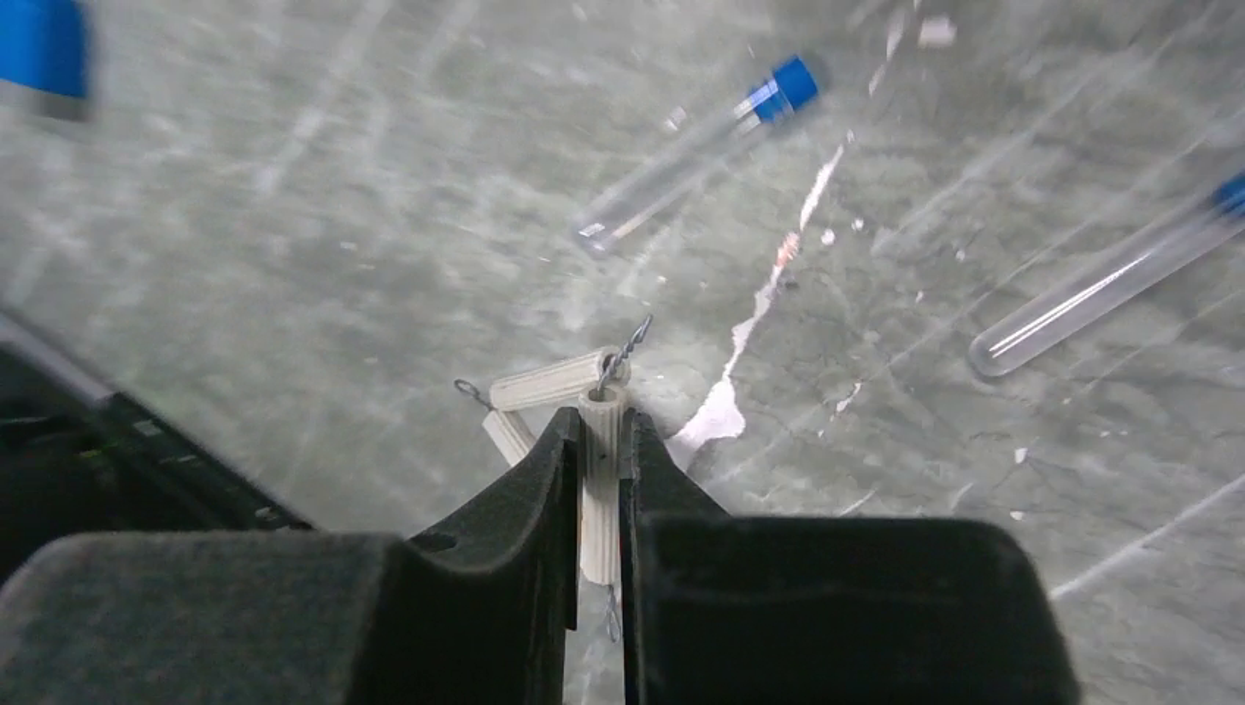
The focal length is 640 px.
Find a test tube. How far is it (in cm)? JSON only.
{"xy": [1142, 260], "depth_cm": 16.2}
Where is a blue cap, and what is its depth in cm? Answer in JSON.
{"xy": [784, 94], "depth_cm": 17.5}
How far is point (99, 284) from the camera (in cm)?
29.1
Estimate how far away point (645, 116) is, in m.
0.199
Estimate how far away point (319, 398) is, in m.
0.258
